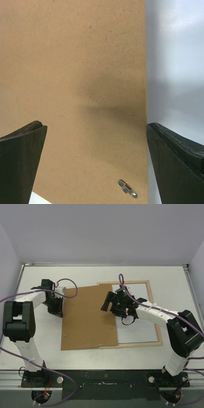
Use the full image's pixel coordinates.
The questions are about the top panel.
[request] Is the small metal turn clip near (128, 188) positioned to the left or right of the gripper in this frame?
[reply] Looks like right.
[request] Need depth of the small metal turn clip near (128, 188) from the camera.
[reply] 20.0 centimeters or so.
